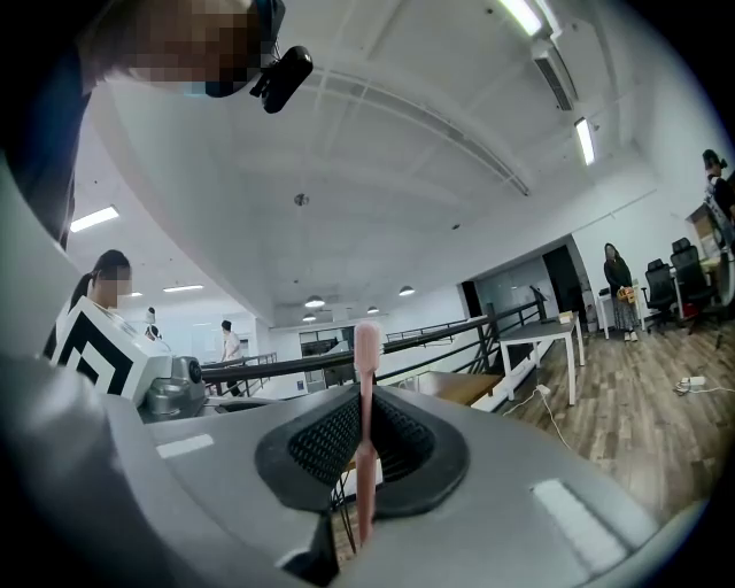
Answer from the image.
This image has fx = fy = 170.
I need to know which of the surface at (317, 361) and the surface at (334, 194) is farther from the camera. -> the surface at (334, 194)
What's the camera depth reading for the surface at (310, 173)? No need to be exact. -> around 2.3 meters
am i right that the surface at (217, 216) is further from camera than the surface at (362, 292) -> no
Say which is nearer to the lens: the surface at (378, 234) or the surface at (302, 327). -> the surface at (378, 234)
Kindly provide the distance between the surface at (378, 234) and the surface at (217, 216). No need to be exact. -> around 3.4 meters
